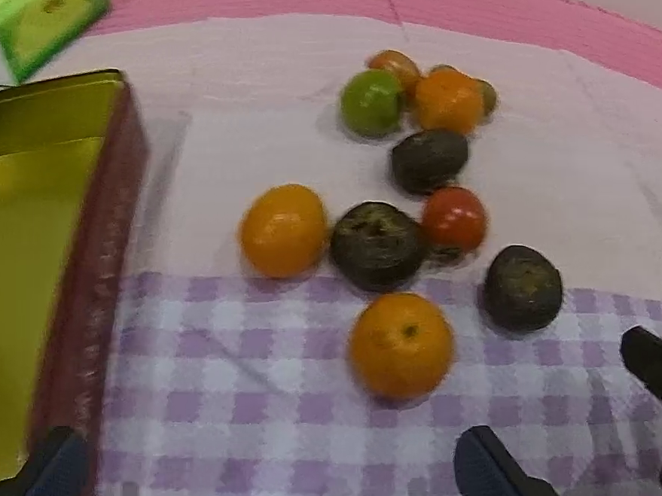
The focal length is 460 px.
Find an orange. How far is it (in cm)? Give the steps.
Location: (402, 343)
Edge pixels: (368, 305), (434, 387)
Size in the image = √((434 − 368)² + (387 − 305)²) = 105 px
True size ≈ 3.7 cm
Depth = focal length × true size ÷ size in the image = 460 × 3.7 ÷ 105 = 16.2 cm
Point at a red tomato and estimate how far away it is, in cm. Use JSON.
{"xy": [453, 217], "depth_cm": 18.1}
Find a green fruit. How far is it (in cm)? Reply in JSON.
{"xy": [373, 95], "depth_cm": 21.5}
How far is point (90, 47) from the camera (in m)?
0.314
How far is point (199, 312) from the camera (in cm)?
19.0
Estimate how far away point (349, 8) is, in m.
0.322
